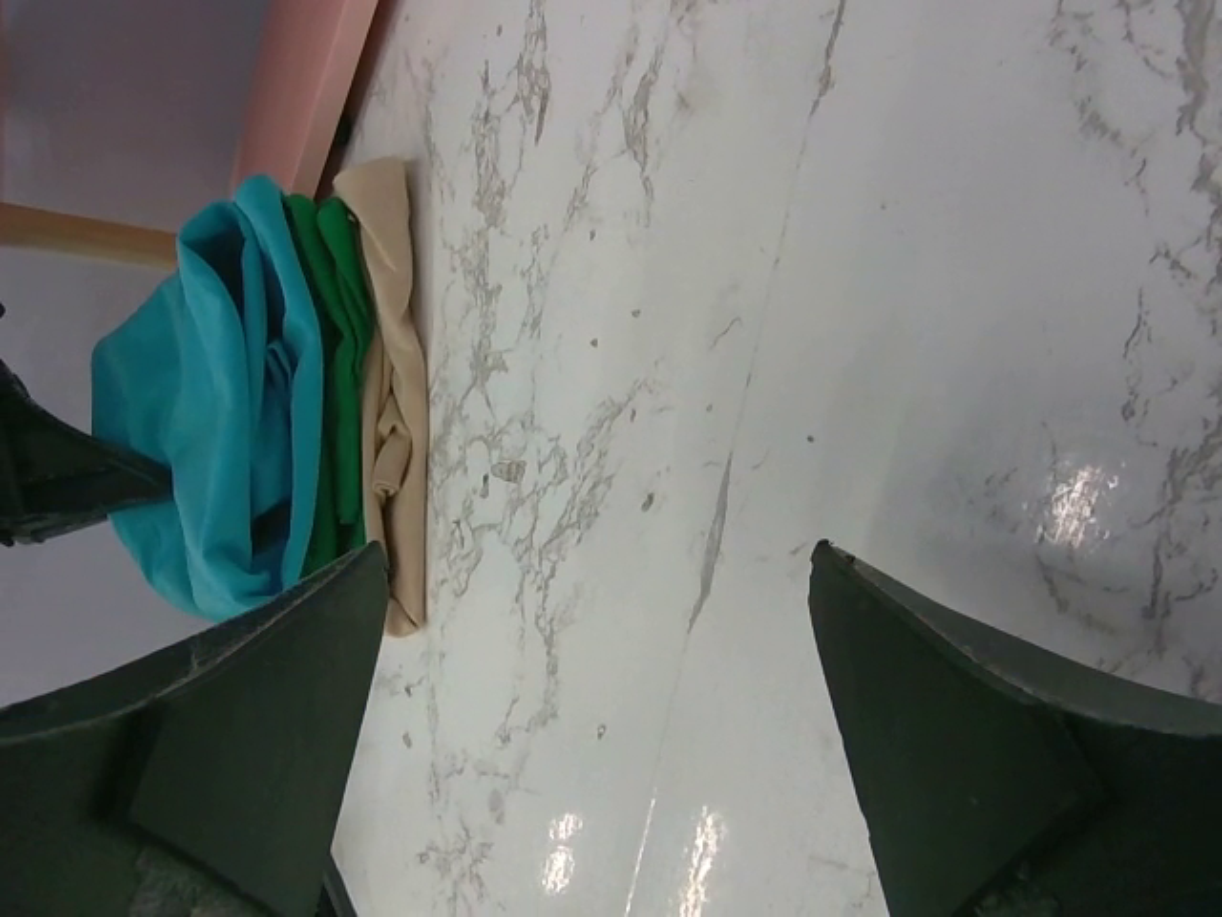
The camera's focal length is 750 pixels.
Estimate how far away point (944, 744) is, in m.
0.091
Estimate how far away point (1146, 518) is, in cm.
12.4
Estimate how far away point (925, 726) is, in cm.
9.7
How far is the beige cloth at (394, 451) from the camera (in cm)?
36.2
